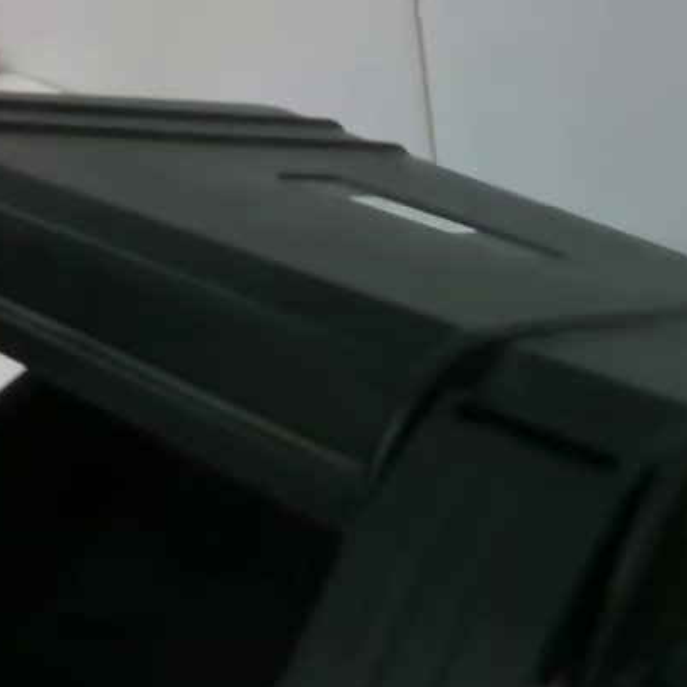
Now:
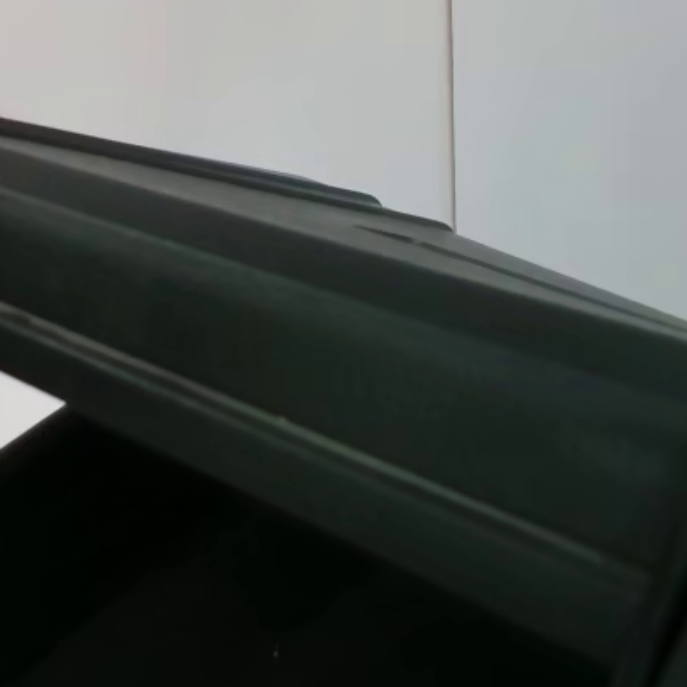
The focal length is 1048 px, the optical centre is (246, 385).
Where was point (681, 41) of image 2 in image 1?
out of view
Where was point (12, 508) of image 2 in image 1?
[37, 432]
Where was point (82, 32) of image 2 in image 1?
out of view
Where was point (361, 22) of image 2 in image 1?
out of view
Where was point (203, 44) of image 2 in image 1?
out of view
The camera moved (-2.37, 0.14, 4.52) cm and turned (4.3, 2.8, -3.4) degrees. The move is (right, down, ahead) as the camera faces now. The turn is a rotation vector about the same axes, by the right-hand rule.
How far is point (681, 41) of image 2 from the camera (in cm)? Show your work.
In image 1: out of view, so can't triangulate
Depth ~ 35.4 cm
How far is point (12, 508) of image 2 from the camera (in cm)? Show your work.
In image 1: (37, 432)
Lens distortion: small
With the camera's turn undone = (37, 432) rotated by (-4.3, -2.8, 3.4) degrees = (-23, 498)
Parallax in x = -23 - 12 = -35 px
Pixels from centre = -23 - 246 = -269 px
Depth = (focal length * move right - pixels from centre * move ahead) / parallax = (1048 * (-2.37) - (-269) * 4.52) / (-35) = (-2483.76 - (-1215.88)) / (-35) = -1267.88 / (-35) = 36.2 cm
